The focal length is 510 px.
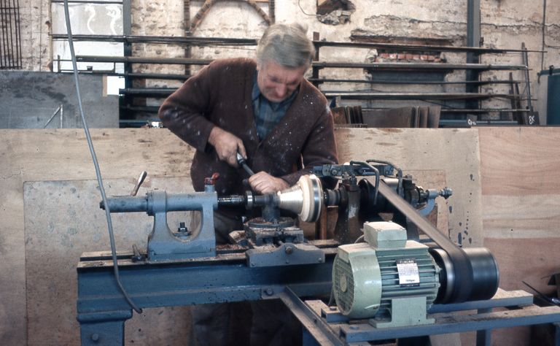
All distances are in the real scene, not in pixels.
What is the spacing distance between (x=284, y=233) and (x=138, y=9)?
3.84 m

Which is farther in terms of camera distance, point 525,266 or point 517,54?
point 517,54

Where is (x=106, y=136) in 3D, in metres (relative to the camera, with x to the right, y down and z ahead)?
(-0.78, -0.16, 2.26)

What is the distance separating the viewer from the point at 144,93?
416cm

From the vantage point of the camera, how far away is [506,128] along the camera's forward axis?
259cm

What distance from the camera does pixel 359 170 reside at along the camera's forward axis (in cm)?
132

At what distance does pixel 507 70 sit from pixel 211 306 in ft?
14.7

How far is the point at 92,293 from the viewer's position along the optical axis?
1.13 meters

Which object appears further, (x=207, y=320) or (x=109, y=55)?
(x=109, y=55)

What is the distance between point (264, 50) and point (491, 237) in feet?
5.41

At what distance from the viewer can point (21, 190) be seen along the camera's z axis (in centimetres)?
219

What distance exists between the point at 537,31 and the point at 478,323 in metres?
5.35

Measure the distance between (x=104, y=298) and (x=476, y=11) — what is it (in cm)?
506

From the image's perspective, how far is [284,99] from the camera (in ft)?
6.12

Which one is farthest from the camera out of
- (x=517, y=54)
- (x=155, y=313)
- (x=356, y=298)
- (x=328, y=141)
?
(x=517, y=54)

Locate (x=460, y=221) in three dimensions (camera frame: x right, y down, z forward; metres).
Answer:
(0.91, 0.24, 2.54)

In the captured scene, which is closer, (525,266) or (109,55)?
(525,266)

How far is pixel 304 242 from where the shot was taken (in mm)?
1298

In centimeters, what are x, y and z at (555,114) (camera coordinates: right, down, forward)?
(280, -59, 514)

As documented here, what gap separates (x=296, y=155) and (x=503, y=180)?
128cm

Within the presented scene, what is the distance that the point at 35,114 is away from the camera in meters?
3.39

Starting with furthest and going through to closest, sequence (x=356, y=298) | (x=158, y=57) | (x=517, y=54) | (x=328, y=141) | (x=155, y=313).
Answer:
(x=517, y=54) > (x=158, y=57) > (x=155, y=313) > (x=328, y=141) > (x=356, y=298)

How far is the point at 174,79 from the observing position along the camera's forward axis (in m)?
4.47
